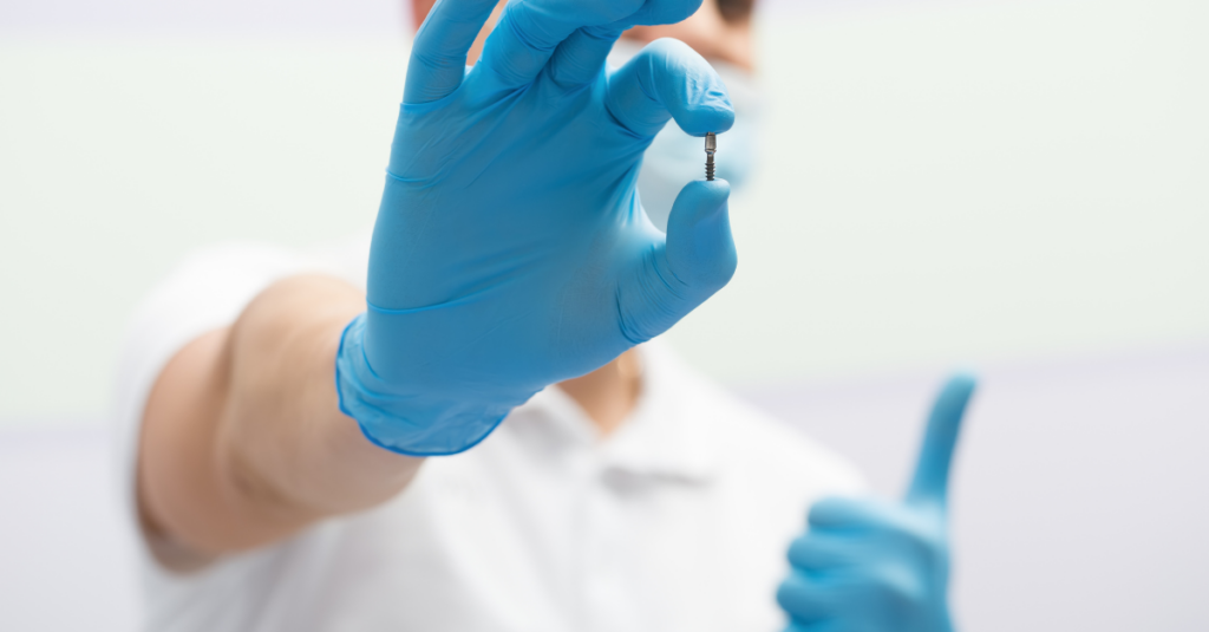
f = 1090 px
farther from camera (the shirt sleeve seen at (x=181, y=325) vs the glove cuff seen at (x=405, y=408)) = the shirt sleeve
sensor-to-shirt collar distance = 878 mm
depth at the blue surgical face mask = 746 mm
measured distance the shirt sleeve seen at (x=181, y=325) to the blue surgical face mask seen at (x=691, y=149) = 352 mm
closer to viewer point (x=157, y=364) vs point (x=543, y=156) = point (x=543, y=156)
